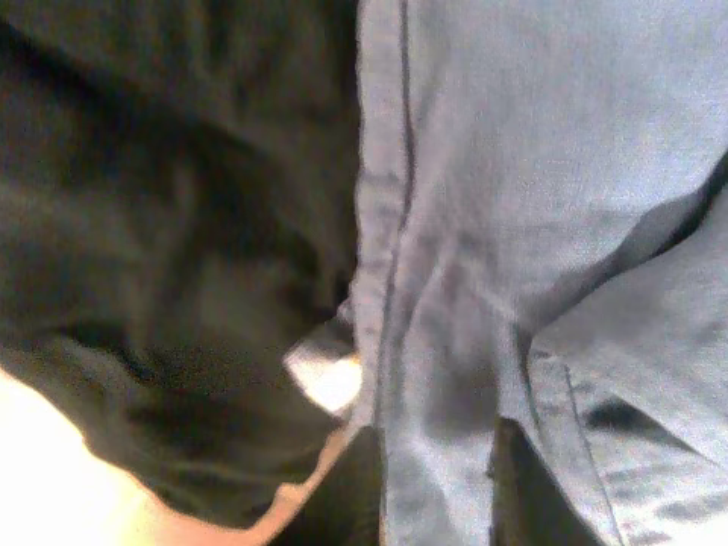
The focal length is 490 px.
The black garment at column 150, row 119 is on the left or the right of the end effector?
left
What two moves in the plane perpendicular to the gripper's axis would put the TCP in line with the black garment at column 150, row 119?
7.4 cm to the left / 5.3 cm up
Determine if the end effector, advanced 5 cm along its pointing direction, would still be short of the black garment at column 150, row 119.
Yep
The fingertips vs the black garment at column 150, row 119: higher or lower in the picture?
Lower
